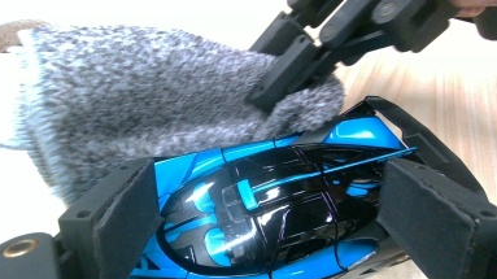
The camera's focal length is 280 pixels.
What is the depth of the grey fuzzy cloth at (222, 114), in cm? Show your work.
Real span ≈ 12.9 cm
Opposite edges: (18, 114), (335, 114)
Span in the image = 335 − 18 = 317 px
Depth = focal length × real span ÷ span in the image = 280 × 12.9 ÷ 317 = 11.4 cm
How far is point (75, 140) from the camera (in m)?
0.106
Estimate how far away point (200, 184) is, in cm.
11.1
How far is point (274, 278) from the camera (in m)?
0.093
